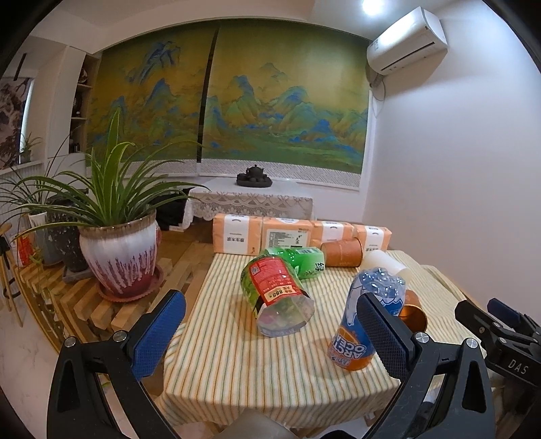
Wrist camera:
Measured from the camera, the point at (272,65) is 1.4 meters away.
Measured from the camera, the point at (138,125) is 1.5 meters away.
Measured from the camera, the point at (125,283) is 0.3 meters away.
